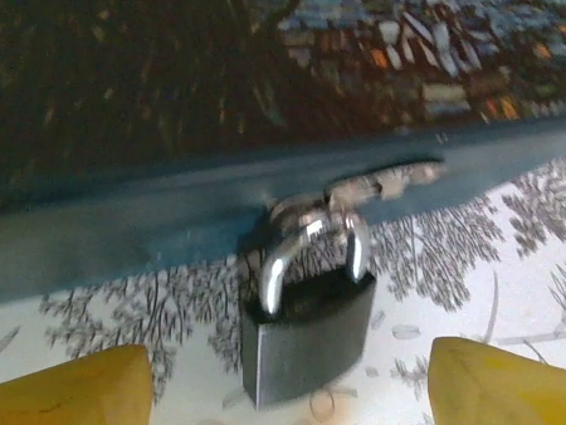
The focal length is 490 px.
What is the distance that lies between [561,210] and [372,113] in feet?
0.484

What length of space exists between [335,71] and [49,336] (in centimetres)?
8.9

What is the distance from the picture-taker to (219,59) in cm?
6.2

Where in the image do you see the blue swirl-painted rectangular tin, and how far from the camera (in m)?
[253,35], 0.065 m

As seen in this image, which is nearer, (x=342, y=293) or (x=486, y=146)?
(x=486, y=146)

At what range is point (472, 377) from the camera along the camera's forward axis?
2.96 inches

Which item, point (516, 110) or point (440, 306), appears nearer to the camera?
point (516, 110)

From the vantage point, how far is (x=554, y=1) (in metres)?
0.091

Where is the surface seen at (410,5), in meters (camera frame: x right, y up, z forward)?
(0.021, 0.033, 0.077)

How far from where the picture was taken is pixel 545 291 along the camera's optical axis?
16.8cm

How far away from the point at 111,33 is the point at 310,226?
5.0 cm

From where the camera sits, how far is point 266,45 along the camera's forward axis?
6.5 cm

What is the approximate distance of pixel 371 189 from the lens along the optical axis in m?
0.080

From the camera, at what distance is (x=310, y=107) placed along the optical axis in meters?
0.064

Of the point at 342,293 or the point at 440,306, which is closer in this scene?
the point at 342,293

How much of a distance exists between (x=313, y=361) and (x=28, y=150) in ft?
0.266

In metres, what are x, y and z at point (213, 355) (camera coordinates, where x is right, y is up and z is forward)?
(-0.017, -0.035, 0.124)

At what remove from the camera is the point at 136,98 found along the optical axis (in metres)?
0.056
